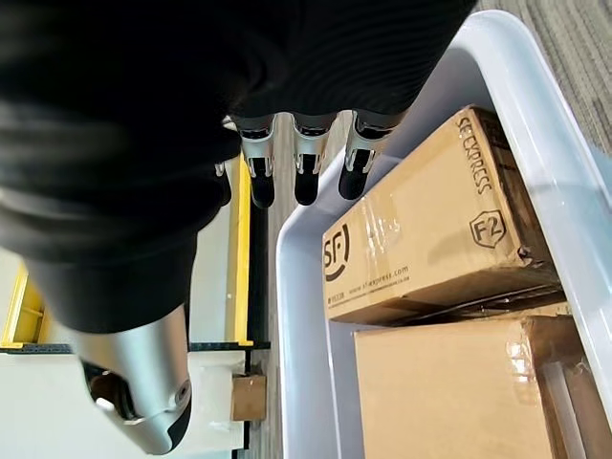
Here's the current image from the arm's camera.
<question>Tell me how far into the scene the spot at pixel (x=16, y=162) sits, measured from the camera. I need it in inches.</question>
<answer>1.8 inches</answer>
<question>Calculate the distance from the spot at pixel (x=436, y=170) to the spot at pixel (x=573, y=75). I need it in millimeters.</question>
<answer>370 millimeters</answer>
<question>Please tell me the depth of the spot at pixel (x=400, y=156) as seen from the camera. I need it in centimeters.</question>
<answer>28.8 centimeters</answer>
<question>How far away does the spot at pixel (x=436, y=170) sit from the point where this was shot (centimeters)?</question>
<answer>23.1 centimeters</answer>
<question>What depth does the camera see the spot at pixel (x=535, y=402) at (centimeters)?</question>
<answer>19.1 centimeters</answer>
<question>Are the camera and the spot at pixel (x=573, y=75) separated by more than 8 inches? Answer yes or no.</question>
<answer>yes</answer>
